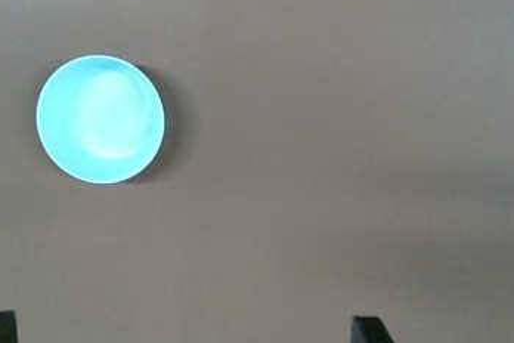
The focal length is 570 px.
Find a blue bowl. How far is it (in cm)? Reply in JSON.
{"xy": [101, 119], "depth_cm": 56.4}
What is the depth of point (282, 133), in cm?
56.1
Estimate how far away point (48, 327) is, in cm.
60.9
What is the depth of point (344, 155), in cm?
55.9
